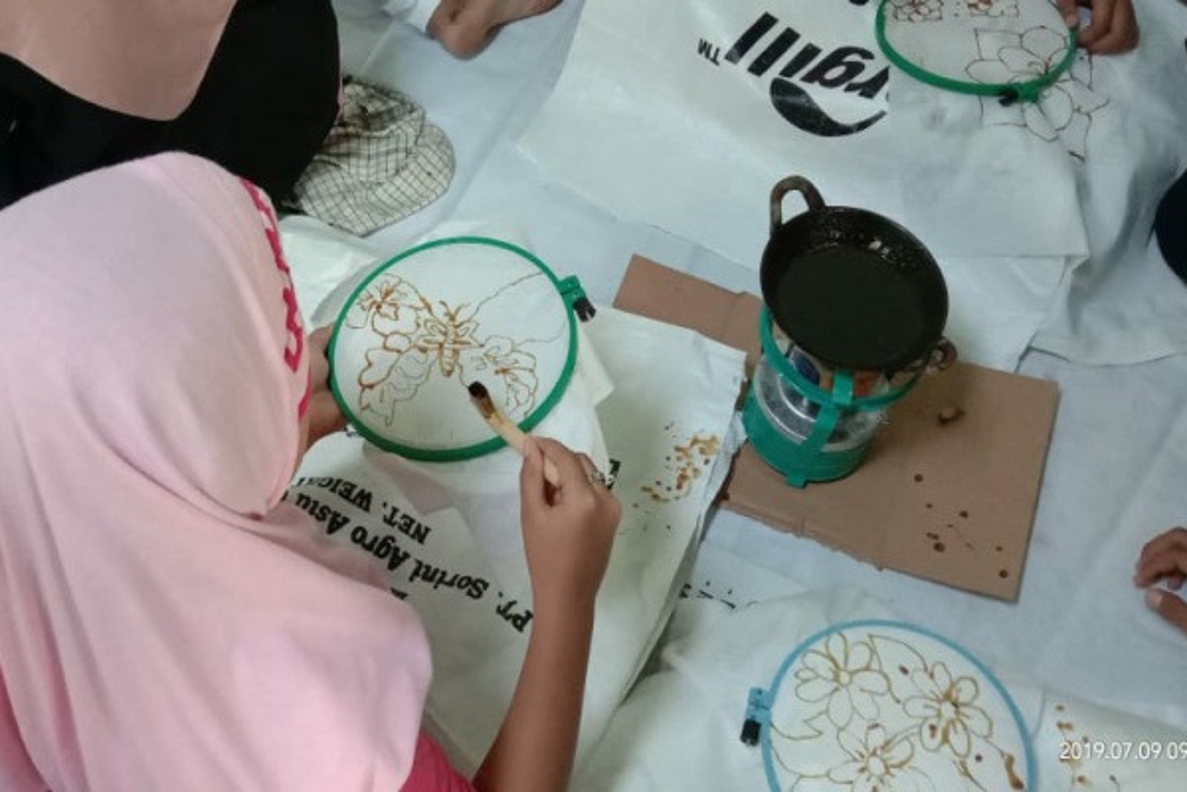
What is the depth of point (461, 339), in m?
0.866
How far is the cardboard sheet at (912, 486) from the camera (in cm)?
93.0
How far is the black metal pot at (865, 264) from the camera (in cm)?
81.8
